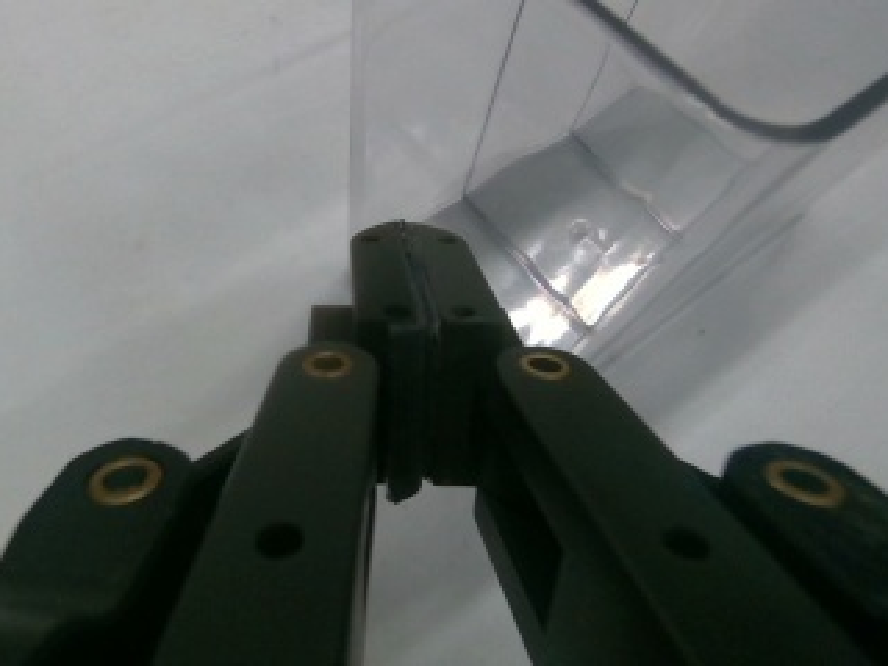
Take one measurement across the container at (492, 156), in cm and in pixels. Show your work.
True size ~ 14.3 cm
Opposite edges: (351, 181), (833, 181)
Size in the image = 833 - 351 = 482 px
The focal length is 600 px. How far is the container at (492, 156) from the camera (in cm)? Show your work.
Distance from the camera = focal length * true size / size in the image = 600 * 14.3 / 482 = 17.8 cm
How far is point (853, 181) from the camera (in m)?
0.18
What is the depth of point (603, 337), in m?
0.15
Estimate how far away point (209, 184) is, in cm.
16.6
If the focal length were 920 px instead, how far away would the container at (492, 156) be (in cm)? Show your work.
Distance from the camera = focal length * true size / size in the image = 920 * 14.3 / 482 = 27.3 cm
